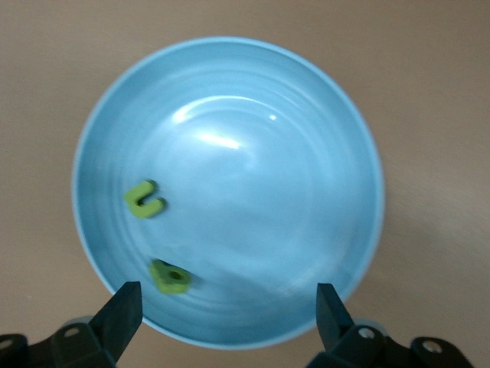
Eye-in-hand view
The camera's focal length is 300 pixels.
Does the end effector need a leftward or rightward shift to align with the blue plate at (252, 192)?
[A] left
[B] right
[B]
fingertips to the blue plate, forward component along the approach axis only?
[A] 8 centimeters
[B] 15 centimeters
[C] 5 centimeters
[C]
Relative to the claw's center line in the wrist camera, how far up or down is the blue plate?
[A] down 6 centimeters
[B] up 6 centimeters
[B]
